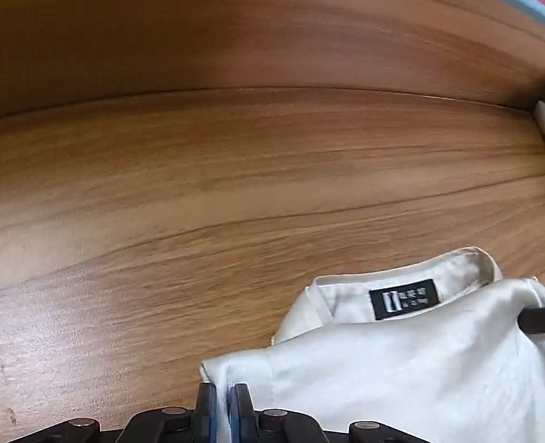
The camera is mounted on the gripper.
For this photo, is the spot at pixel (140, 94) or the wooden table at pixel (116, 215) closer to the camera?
wooden table at pixel (116, 215)
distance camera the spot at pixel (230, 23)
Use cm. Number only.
19.2
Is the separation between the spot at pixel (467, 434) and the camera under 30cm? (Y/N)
Y
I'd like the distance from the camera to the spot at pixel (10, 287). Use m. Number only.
0.152
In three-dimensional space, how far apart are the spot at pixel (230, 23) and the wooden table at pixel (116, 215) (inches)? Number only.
4.3
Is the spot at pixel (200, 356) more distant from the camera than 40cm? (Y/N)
N
